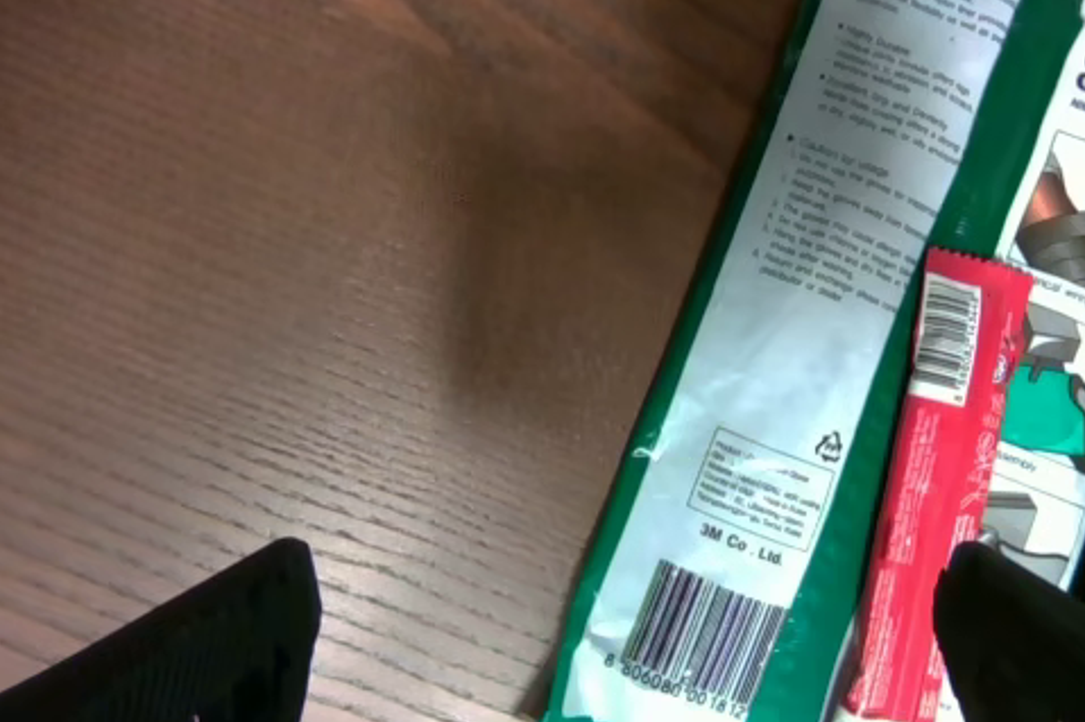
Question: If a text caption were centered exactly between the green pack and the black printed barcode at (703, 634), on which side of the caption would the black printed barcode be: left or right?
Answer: left

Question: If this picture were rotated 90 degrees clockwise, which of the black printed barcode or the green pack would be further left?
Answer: the black printed barcode

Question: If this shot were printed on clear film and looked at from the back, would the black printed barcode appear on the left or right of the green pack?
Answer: right

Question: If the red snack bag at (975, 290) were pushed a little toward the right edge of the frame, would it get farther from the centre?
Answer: yes

